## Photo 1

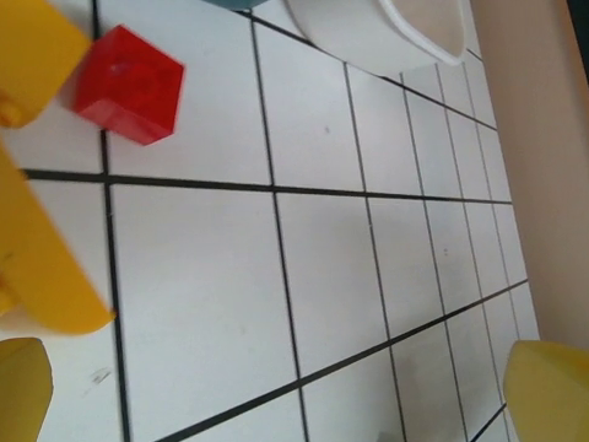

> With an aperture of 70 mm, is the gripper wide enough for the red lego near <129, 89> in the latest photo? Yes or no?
Yes.
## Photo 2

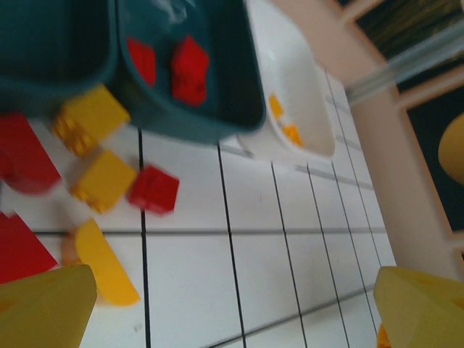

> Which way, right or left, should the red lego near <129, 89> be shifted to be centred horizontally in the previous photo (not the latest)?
Right.
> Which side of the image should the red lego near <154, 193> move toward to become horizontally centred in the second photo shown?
Right.
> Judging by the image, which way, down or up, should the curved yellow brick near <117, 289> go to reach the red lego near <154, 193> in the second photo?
Up.
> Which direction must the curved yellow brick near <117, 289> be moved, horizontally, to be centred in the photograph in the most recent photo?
Right.
